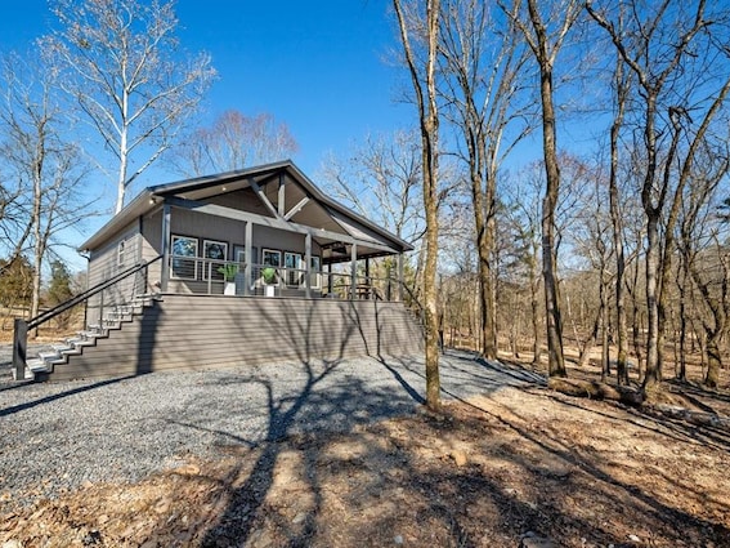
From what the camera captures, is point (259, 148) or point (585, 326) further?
point (585, 326)

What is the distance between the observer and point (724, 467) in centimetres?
398

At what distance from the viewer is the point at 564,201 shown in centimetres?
1756

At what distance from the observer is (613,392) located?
6.87 m

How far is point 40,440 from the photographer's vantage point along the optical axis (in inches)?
140

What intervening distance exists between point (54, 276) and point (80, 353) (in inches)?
794

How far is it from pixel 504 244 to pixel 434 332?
17634mm

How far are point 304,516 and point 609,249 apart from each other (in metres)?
18.8

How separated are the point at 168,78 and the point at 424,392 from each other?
1563cm

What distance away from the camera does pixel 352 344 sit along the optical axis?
10908 mm

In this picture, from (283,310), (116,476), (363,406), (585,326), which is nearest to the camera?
(116,476)

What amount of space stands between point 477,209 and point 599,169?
20.1ft

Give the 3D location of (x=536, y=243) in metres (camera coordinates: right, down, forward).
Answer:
(8.96, -1.63, 19.57)

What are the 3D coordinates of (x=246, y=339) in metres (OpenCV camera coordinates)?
(-2.84, 1.57, 8.57)

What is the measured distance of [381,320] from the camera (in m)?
11.9

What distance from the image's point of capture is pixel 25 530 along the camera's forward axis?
221 centimetres

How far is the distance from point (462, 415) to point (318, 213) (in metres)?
8.25

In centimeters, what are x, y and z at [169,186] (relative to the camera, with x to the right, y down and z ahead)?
(-425, -190, 768)

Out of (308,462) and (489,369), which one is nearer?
(308,462)

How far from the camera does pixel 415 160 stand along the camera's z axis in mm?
19922

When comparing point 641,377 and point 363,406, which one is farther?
point 641,377

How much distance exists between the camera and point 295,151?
22670 mm

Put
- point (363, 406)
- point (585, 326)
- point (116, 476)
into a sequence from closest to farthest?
point (116, 476) → point (363, 406) → point (585, 326)
